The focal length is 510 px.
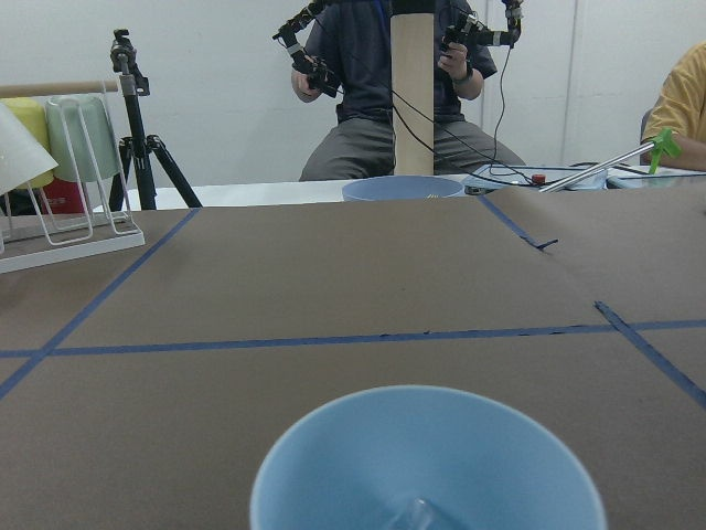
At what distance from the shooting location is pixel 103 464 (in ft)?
0.83

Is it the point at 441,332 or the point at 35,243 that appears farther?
the point at 35,243

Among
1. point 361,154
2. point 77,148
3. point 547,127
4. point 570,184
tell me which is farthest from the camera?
point 547,127

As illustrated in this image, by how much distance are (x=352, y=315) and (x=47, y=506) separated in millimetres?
225

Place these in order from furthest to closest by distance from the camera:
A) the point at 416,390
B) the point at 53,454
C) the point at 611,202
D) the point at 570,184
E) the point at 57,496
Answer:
the point at 570,184
the point at 611,202
the point at 53,454
the point at 57,496
the point at 416,390

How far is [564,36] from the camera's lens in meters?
2.42

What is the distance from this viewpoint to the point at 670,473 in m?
0.23

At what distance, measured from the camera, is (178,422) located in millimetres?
281

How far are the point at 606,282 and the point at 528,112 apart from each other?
2343 mm

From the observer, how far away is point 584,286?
42.3 centimetres

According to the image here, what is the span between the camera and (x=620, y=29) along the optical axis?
7.922 feet

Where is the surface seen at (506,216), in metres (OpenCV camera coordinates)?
(0.186, -0.062, 0.624)

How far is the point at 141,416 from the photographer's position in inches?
11.29

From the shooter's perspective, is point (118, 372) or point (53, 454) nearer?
point (53, 454)

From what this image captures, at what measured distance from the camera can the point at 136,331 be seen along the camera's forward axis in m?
0.38

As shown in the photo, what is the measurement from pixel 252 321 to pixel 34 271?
27.8cm

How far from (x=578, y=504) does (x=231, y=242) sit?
0.51 metres

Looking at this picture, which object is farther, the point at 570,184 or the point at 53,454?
the point at 570,184

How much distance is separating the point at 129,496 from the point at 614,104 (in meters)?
2.85

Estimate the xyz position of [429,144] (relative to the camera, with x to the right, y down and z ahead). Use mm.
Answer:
(191, -310, 1286)

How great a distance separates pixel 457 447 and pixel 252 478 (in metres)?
0.13

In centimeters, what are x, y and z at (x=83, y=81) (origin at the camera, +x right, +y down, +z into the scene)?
(-29.4, -20.3, 55.6)

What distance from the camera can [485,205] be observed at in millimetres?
673
